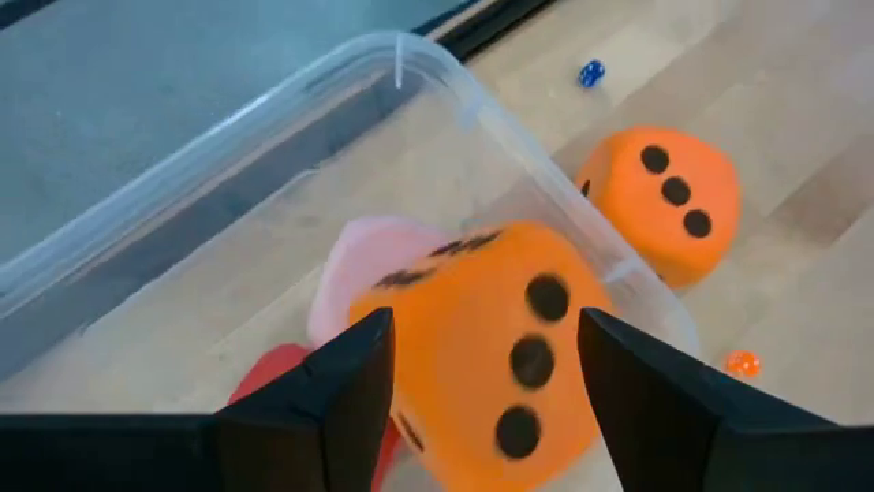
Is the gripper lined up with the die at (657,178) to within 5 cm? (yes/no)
No.

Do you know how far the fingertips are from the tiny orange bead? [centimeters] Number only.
29.4

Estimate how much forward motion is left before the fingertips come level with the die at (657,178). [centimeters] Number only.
15.3

